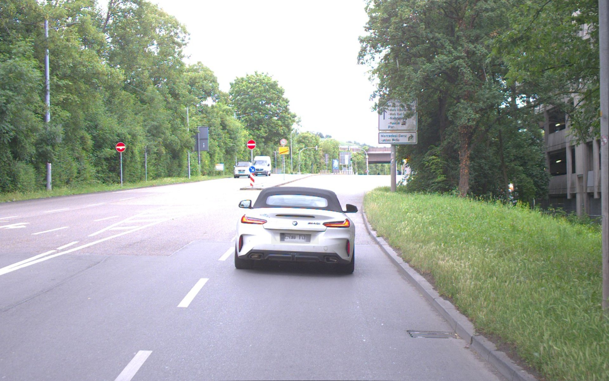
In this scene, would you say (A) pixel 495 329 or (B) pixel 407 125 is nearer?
(A) pixel 495 329

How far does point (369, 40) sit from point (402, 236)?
23.2 m

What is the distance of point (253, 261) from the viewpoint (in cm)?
1589

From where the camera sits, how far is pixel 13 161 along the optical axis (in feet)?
153

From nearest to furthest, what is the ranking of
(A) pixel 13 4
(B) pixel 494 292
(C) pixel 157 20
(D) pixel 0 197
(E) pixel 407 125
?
(B) pixel 494 292
(D) pixel 0 197
(A) pixel 13 4
(E) pixel 407 125
(C) pixel 157 20

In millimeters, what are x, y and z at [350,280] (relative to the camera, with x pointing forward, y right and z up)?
(15999, 699, -1372)

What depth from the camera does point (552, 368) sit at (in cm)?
797

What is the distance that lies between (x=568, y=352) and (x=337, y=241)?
8.10 m

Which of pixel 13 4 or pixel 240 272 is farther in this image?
pixel 13 4

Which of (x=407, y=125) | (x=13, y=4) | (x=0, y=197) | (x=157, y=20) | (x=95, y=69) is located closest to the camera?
(x=0, y=197)

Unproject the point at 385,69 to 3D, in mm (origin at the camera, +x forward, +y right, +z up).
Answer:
(52030, 3954, 5575)

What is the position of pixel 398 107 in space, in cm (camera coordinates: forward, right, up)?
(5275, 464, 382)

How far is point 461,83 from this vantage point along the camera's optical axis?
178 ft

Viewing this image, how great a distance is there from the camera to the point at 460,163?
5331 centimetres

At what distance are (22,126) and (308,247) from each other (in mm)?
29425

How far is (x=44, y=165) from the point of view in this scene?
2036 inches

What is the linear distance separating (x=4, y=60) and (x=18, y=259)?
26.6 meters

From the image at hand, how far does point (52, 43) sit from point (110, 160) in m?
15.4

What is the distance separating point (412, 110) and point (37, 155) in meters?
17.9

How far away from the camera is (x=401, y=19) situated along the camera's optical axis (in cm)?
4310

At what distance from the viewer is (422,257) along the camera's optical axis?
1816 cm

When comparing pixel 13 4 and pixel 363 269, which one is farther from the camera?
pixel 13 4

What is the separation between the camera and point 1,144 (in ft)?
149
